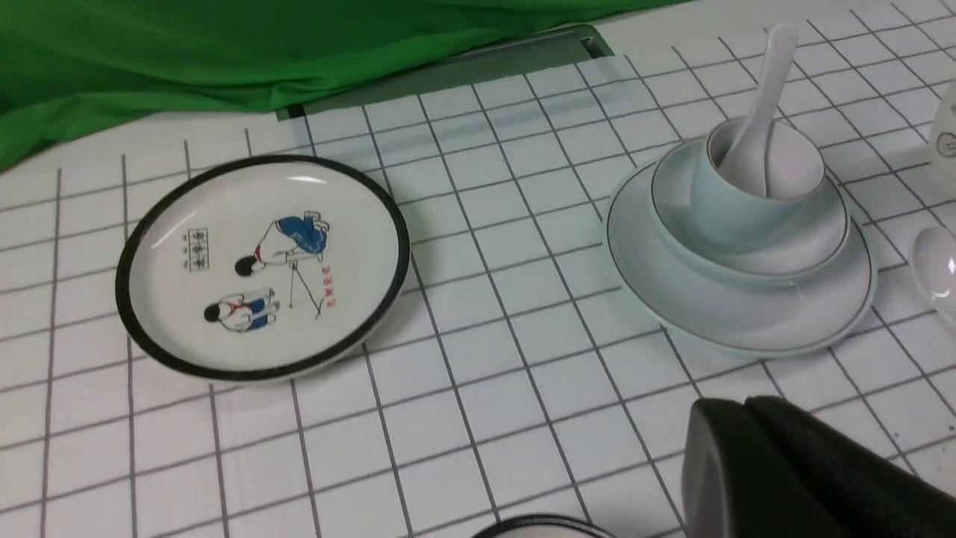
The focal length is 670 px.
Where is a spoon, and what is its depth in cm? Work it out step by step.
Position in the image: (934, 243)
Edges: (932, 227), (932, 305)
Size in the image = 305 − 227 = 78 px
Real size ≈ 5.3 cm
Depth = focal length × real size / size in the image = 670 × 5.3 / 78 = 45.5 cm
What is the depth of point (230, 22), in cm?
52.6
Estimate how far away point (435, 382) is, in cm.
42.0
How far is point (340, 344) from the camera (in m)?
0.41
